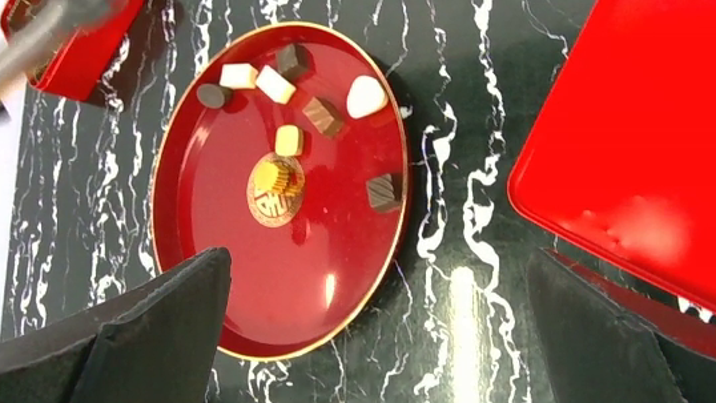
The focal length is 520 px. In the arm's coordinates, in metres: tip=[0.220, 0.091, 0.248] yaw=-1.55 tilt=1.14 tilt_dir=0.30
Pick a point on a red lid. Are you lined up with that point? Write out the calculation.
Red lid: at (662, 153)
Spot straight below the gripper: (564, 277)
Gap right in the picture: about 0.066 m
Gap up in the picture: about 0.076 m
Picture right, in the arm's axes = (cos(yaw), sin(yaw)) = (cos(-1.55), sin(-1.55)) = (0.021, -1.000)
Picture up, in the arm's axes = (-sin(yaw), cos(yaw)) = (1.000, 0.021)
Move = gap right * picture right + gap up * picture up = 0.066 * (0.021, -1.000) + 0.076 * (1.000, 0.021) = (0.077, -0.064) m
New position = tip + move = (0.220, 0.091) + (0.077, -0.064) = (0.297, 0.027) m
Distance to move = sqrt(0.077^2 + (-0.064)^2) = 0.100 m
Lined up (within 0.02 m)? 0.100 >= 0.02, so no
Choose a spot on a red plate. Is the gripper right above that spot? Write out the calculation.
Red plate: at (306, 273)
Spot straight below the gripper: (564, 277)
Gap right in the picture: about -0.216 m
Gap up in the picture: about 0.008 m
Picture right, in the arm's axes = (cos(yaw), sin(yaw)) = (cos(-1.55), sin(-1.55)) = (0.021, -1.000)
Picture up, in the arm's axes = (-sin(yaw), cos(yaw)) = (1.000, 0.021)
Move = gap right * picture right + gap up * picture up = -0.216 * (0.021, -1.000) + 0.008 * (1.000, 0.021) = (0.003, 0.216) m
New position = tip + move = (0.220, 0.091) + (0.003, 0.216) = (0.223, 0.307) m
Distance to move = sqrt(0.003^2 + 0.216^2) = 0.216 m
Lined up (within 0.02 m)? 0.216 >= 0.02, so no
